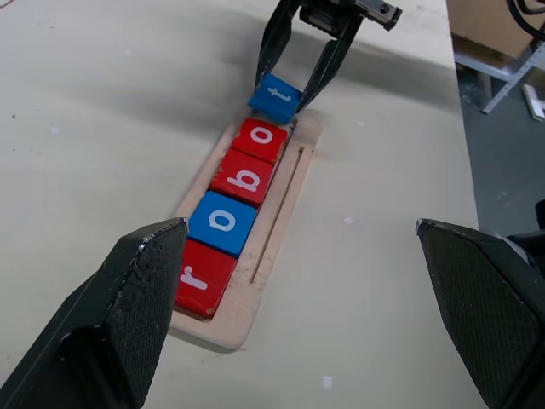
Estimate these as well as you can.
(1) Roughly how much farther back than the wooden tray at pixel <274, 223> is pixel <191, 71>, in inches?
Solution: 2.3
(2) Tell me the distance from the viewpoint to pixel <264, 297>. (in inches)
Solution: 6.8
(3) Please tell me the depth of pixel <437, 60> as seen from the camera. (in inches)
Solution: 13.8
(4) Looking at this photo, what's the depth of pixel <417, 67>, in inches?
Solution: 13.1
